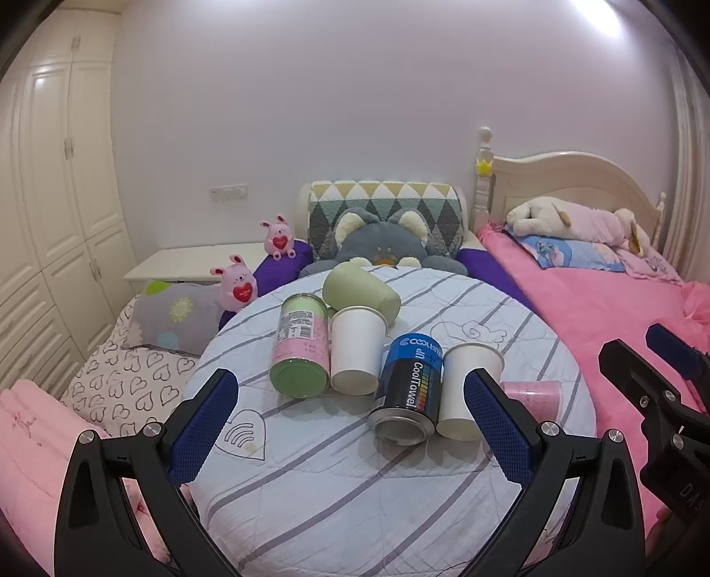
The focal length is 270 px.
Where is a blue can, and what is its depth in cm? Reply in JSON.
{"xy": [408, 397], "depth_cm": 21.6}
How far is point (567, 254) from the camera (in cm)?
84.9
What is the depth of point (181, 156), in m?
1.134
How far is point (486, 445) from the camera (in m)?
0.214
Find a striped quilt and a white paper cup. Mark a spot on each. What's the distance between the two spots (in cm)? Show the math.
Striped quilt: pixel (297, 489), depth ~ 18.8 cm
White paper cup: pixel (358, 329), depth ~ 29.8 cm
Gap across the image ~ 14.1 cm
Depth gap = 29.8 - 18.8 = 11.0 cm
Straight-line distance = sqrt(gap across the image**2 + depth gap**2) = sqrt(14.1**2 + 11.0**2) = 17.9 cm
